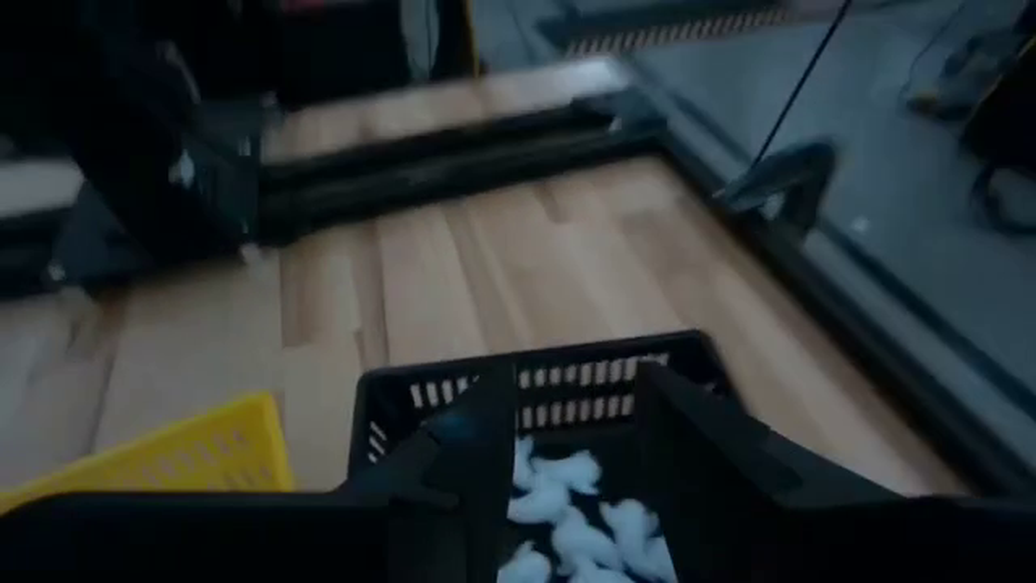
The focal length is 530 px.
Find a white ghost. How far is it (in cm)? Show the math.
Location: (573, 470)
Endpoints: (543, 472), (599, 472)
Apparent size = 599 - 543 = 56 px
Real size ~ 2.6 cm
Distance from the camera = focal length * real size / apparent size = 530 * 2.6 / 56 = 24.6 cm
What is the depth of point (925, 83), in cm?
207.3
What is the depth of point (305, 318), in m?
0.318
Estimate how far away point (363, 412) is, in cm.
21.0
